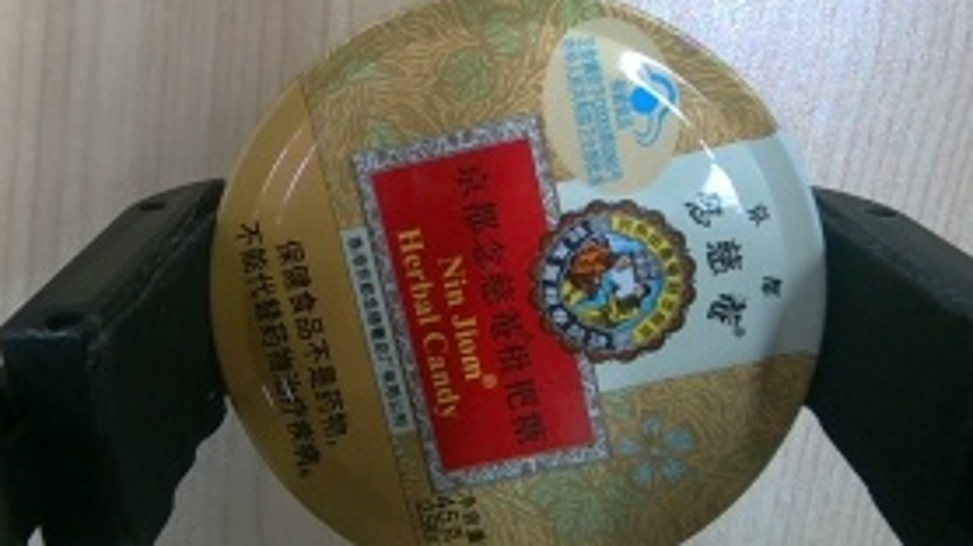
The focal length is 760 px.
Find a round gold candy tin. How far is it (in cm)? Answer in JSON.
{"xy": [519, 264], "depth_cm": 8.4}
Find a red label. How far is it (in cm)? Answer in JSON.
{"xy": [463, 197], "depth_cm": 8.3}
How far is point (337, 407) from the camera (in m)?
0.088
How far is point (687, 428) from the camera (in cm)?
8.6
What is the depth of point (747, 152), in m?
0.082
